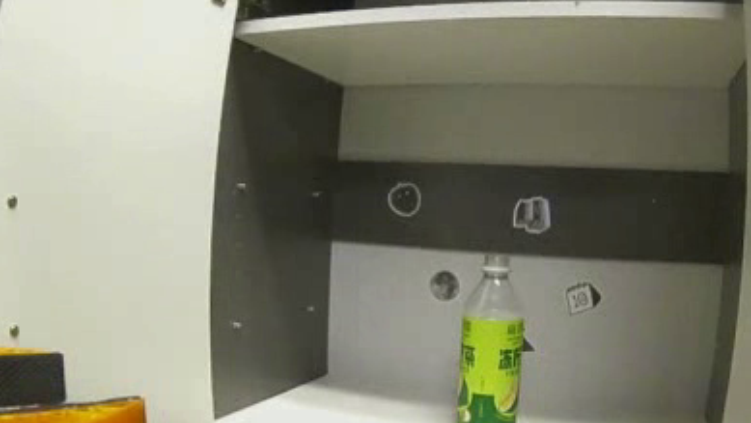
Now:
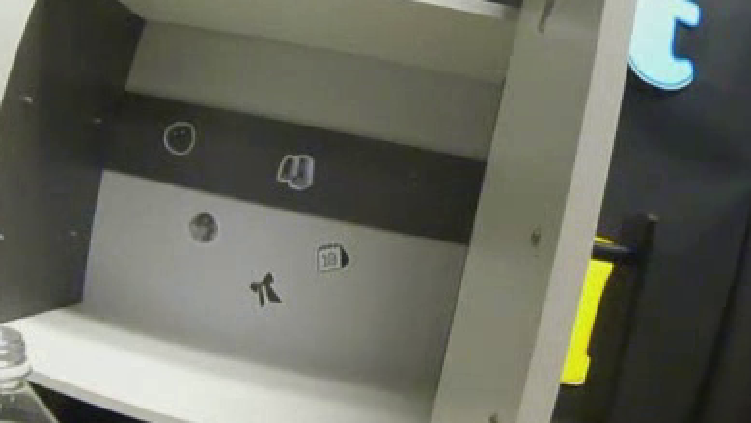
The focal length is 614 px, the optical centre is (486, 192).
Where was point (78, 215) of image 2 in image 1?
[312, 291]
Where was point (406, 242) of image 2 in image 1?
[661, 270]
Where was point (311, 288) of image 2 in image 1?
[566, 332]
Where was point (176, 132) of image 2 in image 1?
[400, 194]
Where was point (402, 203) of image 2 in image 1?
[649, 231]
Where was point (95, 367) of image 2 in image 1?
out of view
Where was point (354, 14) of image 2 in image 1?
[564, 41]
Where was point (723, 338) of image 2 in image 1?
out of view
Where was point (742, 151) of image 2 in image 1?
out of view
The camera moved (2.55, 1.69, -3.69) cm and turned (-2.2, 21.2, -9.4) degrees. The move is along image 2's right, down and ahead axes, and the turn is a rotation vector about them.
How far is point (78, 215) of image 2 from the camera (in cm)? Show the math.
Same point in image 1: (312, 291)
Lens distortion: too large to triangulate
Estimated depth ~ 61.4 cm
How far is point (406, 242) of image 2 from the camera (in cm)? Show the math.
Same point in image 1: (661, 270)
Lens distortion: too large to triangulate
Estimated depth ~ 70.9 cm
